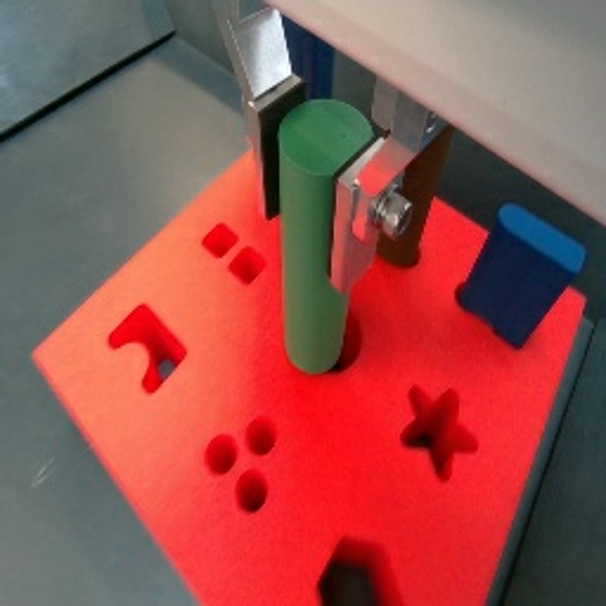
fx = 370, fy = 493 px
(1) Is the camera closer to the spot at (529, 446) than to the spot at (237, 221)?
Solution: Yes
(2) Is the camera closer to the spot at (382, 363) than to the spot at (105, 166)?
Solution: Yes
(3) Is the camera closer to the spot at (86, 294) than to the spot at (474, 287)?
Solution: No
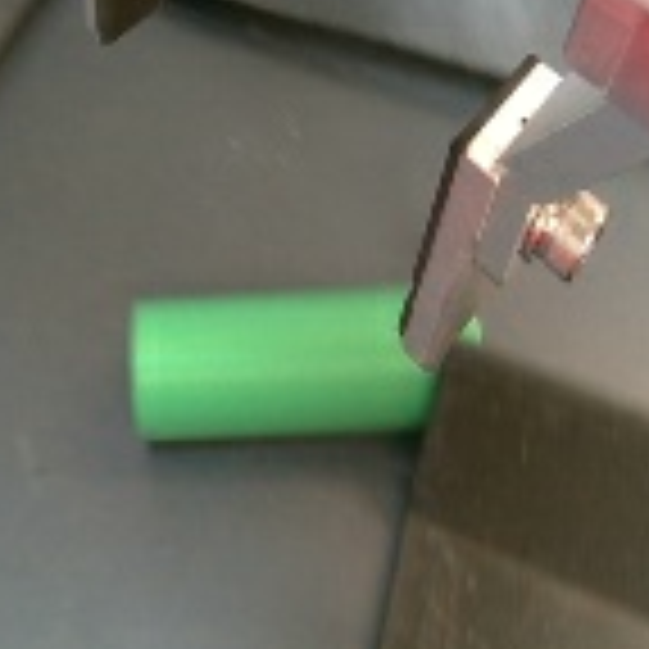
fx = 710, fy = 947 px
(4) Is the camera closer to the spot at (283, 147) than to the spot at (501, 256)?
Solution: No
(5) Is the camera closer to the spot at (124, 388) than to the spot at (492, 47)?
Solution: Yes
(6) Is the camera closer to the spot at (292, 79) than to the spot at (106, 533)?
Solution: No
